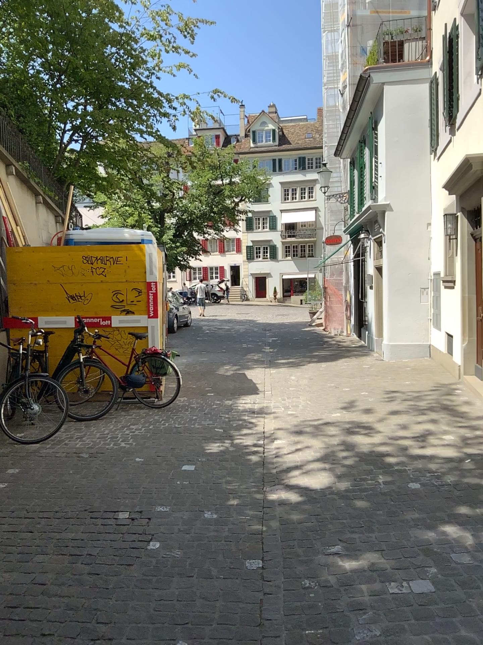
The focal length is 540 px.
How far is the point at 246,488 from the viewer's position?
412 centimetres

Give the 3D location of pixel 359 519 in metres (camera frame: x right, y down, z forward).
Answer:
(0.76, 1.28, 3.47)

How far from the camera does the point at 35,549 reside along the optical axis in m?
3.19

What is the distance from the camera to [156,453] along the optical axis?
194 inches

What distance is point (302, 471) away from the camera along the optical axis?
441 cm

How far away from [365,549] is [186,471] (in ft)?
6.00

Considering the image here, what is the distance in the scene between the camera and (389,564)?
290cm

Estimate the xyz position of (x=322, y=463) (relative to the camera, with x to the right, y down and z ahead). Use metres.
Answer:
(0.67, 1.20, 4.55)

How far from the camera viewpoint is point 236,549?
319 centimetres

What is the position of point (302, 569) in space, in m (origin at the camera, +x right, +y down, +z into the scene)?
(0.32, 1.35, 2.93)

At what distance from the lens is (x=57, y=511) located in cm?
371

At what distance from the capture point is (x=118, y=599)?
269 centimetres

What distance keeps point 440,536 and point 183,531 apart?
5.10 ft

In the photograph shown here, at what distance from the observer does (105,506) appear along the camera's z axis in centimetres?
380
